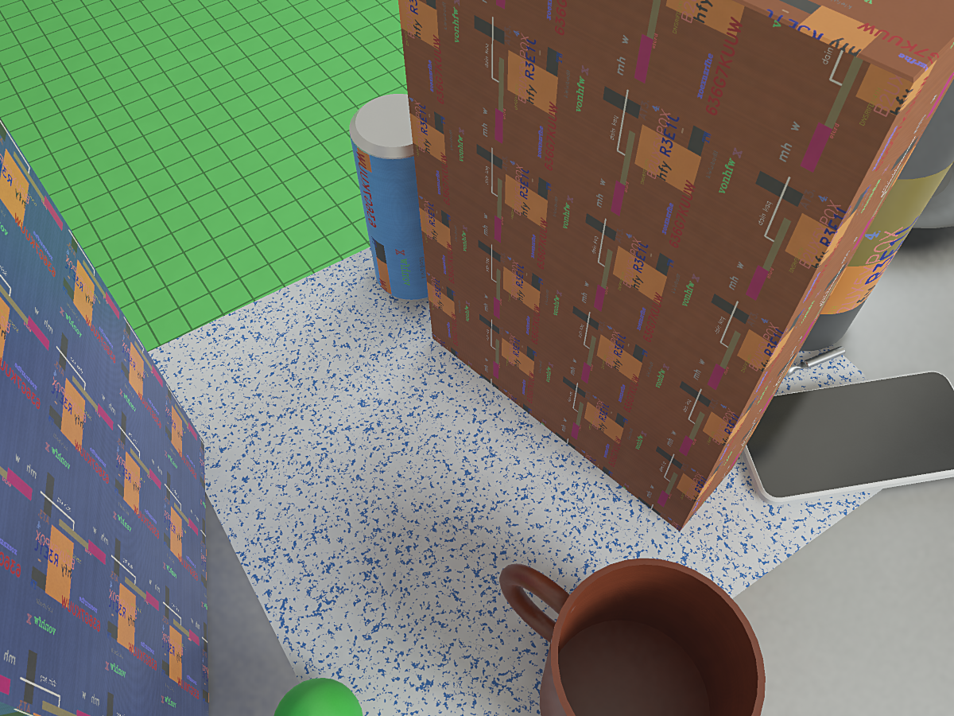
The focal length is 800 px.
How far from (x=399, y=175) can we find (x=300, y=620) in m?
0.248

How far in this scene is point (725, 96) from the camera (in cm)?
24.5

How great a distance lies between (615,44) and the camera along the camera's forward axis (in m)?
0.262

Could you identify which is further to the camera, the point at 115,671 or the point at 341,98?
the point at 341,98

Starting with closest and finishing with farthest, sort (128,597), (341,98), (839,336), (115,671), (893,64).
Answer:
(893,64)
(115,671)
(128,597)
(839,336)
(341,98)

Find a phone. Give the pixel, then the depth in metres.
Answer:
[853,438], 0.474 metres

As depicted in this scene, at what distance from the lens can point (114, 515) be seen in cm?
32.4

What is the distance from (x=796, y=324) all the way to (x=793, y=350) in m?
0.045

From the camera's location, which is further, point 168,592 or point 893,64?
point 168,592

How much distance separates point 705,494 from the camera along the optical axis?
0.437 m

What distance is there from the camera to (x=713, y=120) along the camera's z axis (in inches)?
10.00

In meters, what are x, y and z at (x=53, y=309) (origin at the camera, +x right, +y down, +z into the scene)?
(-0.159, -0.018, 0.300)

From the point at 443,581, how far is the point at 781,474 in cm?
20.3

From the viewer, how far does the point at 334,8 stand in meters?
1.790

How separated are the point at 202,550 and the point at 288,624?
65mm

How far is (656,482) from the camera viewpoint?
434 millimetres

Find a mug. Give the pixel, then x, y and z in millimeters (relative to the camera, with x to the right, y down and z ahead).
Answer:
[641,643], at (85, 147, 414)

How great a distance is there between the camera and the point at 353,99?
5.294 feet

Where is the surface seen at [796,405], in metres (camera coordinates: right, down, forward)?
(0.194, 0.029, 0.487)
